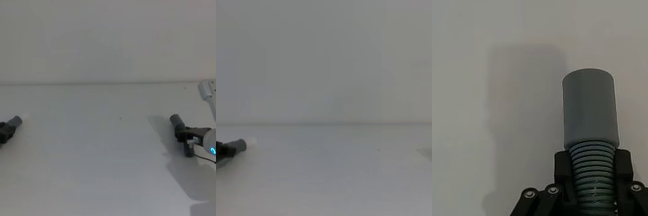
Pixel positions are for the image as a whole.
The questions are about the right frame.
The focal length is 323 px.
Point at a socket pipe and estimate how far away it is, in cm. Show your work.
Pixel: (591, 109)
Opposite edges: (566, 149), (617, 146)
Size in pixels = sqrt((617 - 566)^2 + (149 - 146)^2) = 51 px
Actual size: about 2.7 cm
Depth = focal length * actual size / size in pixels = 323 * 2.7 / 51 = 17.1 cm
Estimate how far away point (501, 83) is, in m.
0.203
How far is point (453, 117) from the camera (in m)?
0.197
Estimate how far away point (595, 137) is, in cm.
17.0
